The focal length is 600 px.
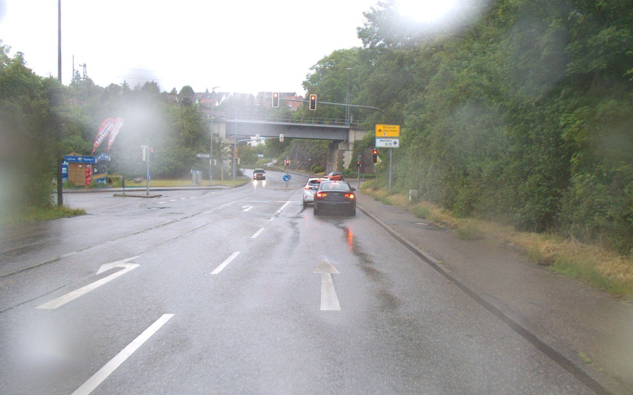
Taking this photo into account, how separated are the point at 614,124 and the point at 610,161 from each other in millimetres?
772

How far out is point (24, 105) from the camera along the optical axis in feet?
73.4

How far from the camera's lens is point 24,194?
886 inches

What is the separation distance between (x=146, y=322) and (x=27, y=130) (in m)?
18.3

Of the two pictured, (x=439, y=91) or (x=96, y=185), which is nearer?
(x=439, y=91)

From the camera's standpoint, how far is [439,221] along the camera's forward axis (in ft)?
72.0

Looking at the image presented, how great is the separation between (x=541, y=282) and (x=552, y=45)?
5728 millimetres

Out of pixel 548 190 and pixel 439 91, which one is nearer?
pixel 548 190

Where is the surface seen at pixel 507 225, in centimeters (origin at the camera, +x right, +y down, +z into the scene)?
(536, 76, 1679)

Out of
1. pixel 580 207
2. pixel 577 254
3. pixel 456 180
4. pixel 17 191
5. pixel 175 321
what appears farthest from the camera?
pixel 456 180

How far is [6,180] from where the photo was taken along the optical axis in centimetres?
2076

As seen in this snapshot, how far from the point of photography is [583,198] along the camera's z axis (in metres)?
12.4

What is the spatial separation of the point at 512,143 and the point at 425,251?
566cm

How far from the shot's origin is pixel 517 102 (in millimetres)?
16149

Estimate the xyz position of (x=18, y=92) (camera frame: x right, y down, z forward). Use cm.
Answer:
(-979, -328, 2014)

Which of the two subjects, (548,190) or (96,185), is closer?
(548,190)

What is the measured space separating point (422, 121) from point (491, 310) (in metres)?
25.7

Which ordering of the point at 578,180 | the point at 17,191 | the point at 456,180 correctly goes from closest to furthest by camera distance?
the point at 578,180
the point at 17,191
the point at 456,180

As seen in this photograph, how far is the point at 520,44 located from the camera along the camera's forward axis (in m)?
14.3

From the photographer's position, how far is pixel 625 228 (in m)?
10.5

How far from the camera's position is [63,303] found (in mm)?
7459

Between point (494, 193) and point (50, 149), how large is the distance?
16.2 meters

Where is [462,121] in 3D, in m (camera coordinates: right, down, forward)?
(5.04, -2.51, 20.55)
